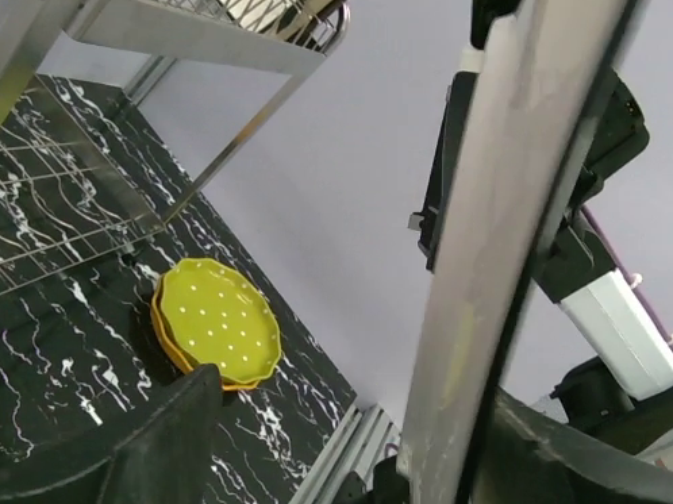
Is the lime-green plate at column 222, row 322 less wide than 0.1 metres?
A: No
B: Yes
A: No
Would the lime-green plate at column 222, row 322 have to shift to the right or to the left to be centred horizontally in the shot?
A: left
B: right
B: right
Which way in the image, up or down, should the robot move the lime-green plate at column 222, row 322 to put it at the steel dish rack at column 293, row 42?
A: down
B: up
B: up
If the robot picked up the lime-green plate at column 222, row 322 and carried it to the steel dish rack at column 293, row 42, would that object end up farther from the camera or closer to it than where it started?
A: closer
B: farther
A: closer
